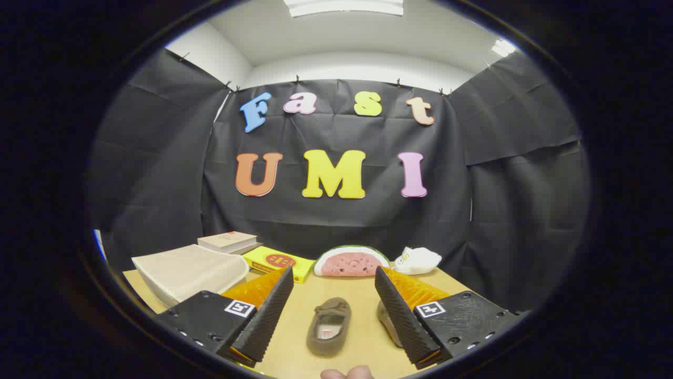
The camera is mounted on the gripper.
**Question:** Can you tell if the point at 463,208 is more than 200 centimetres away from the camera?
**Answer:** No.

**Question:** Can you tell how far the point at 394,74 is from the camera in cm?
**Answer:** 104.7 centimetres.

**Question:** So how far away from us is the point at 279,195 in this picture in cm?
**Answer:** 94.8 centimetres.

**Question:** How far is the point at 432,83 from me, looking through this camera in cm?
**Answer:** 102.9 centimetres.

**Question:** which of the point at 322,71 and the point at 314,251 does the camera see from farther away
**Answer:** The point at 322,71.

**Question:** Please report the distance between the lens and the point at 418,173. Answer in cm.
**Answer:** 94.1 centimetres.

